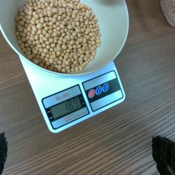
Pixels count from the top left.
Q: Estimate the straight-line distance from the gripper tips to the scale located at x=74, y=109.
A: 174 mm in a straight line.
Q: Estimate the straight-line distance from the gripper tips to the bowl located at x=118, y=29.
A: 187 mm in a straight line.
